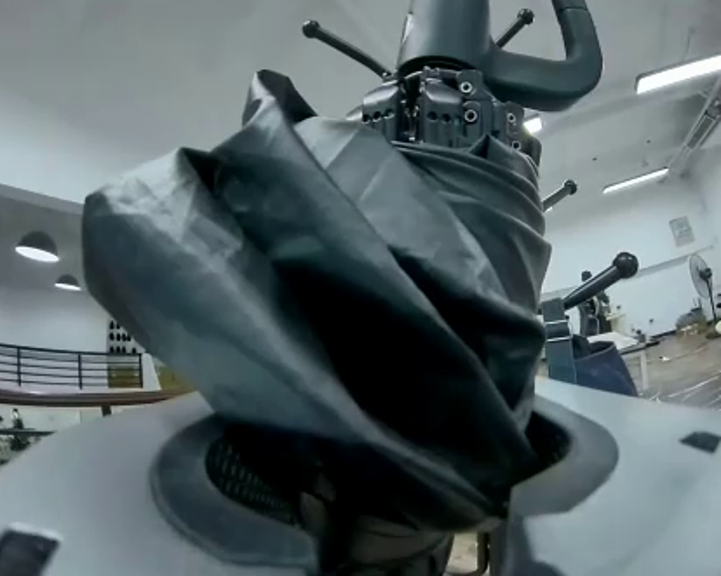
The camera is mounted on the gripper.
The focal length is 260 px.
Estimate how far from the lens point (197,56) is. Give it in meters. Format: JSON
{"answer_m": 1.62}

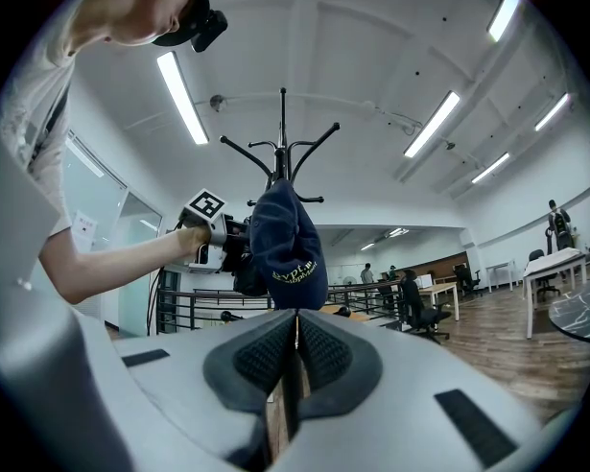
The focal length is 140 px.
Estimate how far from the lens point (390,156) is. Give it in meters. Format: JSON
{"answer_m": 2.70}

